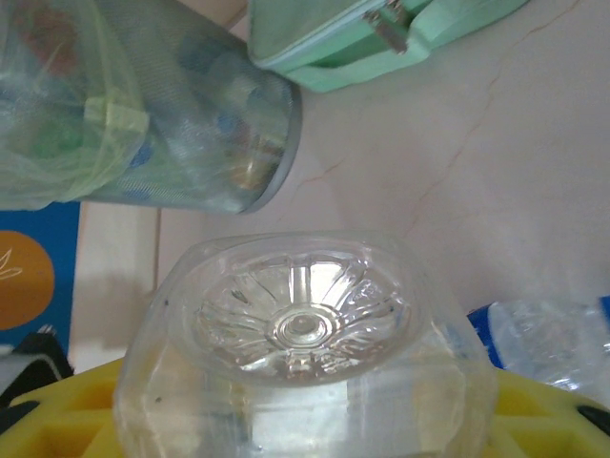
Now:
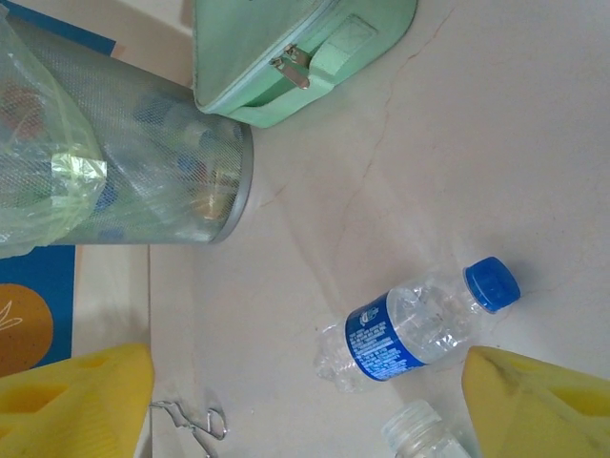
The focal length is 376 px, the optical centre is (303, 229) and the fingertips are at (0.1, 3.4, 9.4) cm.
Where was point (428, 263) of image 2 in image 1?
[526, 278]
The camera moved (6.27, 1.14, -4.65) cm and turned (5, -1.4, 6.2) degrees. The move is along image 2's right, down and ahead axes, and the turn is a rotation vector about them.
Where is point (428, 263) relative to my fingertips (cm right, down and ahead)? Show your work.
In image 1: (526, 278)
Lens distortion: small
Without the rotation = (526, 278) rotated by (-5, 1.4, -6.2) degrees = (547, 287)
Shift in x = 547 - 428 = 119 px
Pixels from centre = 547 - 303 = 244 px
Depth = (focal length * move right - pixels from centre * move ahead) / shift = (376 * 6.27 - 244 * (-4.65)) / 119 = (2357.52 - (-1134.6)) / 119 = 3492.12 / 119 = 29.3 cm
Right of the camera = (x - centre x) * depth / focal length = (428 - 303) * 29.3 / 376 = 9.7 cm
Down from the camera = (y - centre y) * depth / focal length = (263 - 229) * 29.3 / 376 = 2.6 cm
From the fingertips = (right, down, depth) - fingertips = (9.7, 2.6, 29.3) - (0.1, 3.4, 9.4) = (9.6, -0.8, 19.9) cm
Between the fingers? no
